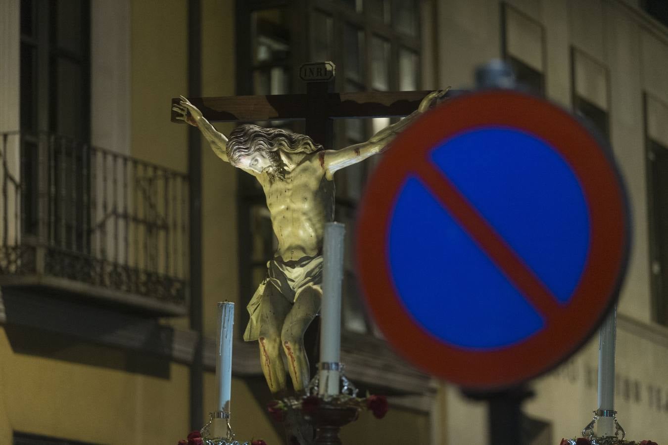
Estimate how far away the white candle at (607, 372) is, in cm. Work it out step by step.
Opposite edges: (607, 317), (605, 436)
Actual size ≈ 30.4 cm
Apparent size = sqrt((607 - 605)^2 + (436 - 317)^2) = 119 px
Focal length ≈ 3070 px
Distance = focal length * actual size / apparent size = 3070 * 30.4 / 119 = 784.3 cm
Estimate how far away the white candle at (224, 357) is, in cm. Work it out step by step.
Opposite edges: (227, 301), (222, 412)
Actual size ≈ 28.5 cm
Apparent size = sqrt((227 - 222)^2 + (412 - 301)^2) = 111 px
Distance = focal length * actual size / apparent size = 3070 * 28.5 / 111 = 788.2 cm
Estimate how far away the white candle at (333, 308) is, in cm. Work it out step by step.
Opposite edges: (334, 221), (328, 395)
Actual size ≈ 33.1 cm
Apparent size = sqrt((334 - 328)^2 + (395 - 221)^2) = 174 px
Distance = focal length * actual size / apparent size = 3070 * 33.1 / 174 = 584.0 cm
